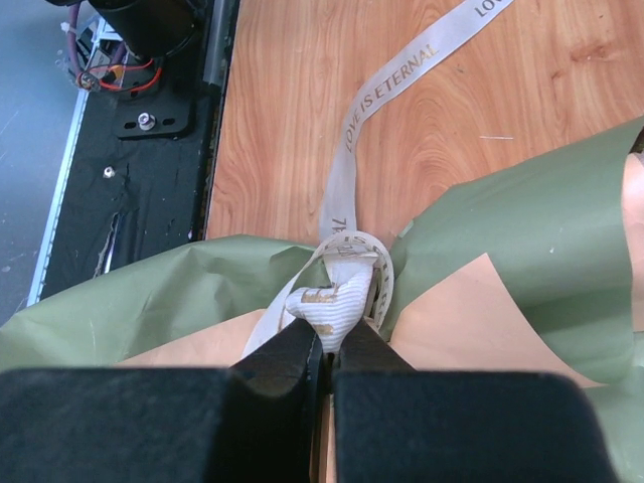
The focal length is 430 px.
pixel x=192, y=304 or pixel x=613, y=249 farther away: pixel x=192, y=304
depth at pixel x=465, y=337: 163 millimetres
farther of pixel x=171, y=325 and pixel x=478, y=359: pixel x=171, y=325
proximity winner pixel x=205, y=92 vs pixel x=533, y=224: pixel x=533, y=224
Distance (pixel x=613, y=249, pixel x=533, y=224): 28 millimetres
